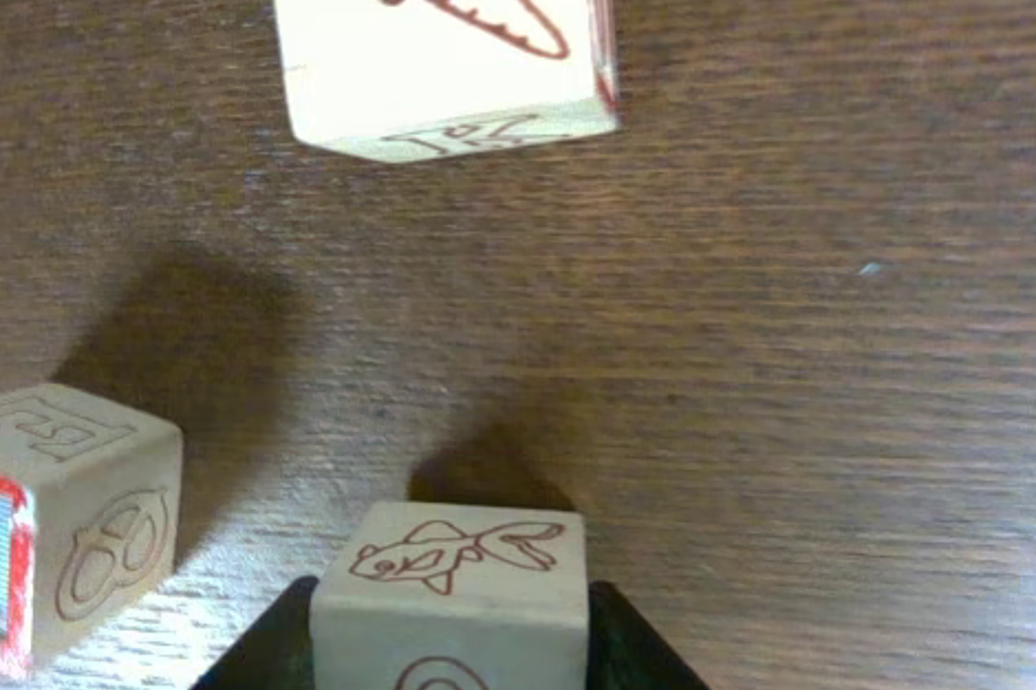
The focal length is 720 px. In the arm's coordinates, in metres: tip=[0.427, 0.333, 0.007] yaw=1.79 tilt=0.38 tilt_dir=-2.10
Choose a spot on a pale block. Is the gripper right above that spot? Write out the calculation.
Pale block: pixel (448, 609)
Spot straight below the gripper: (448, 617)
Offset right in the picture: about 0.004 m
Offset up in the picture: about 0.010 m
Picture right, in the arm's axes = (cos(yaw), sin(yaw)) = (cos(1.79), sin(1.79)) = (-0.217, 0.976)
Picture up, in the arm's axes = (-sin(yaw), cos(yaw)) = (-0.976, -0.217)
Move = offset right * picture right + offset up * picture up = 0.004 * (-0.217, 0.976) + 0.010 * (-0.976, -0.217) = (-0.011, 0.002) m
Target = tip + move = (0.427, 0.333) + (-0.011, 0.002) = (0.416, 0.335) m
Length of the move = sqrt((-0.011)^2 + 0.002^2) = 0.011 m
Lined up (within 0.02 m)? 0.011 < 0.02, so yes
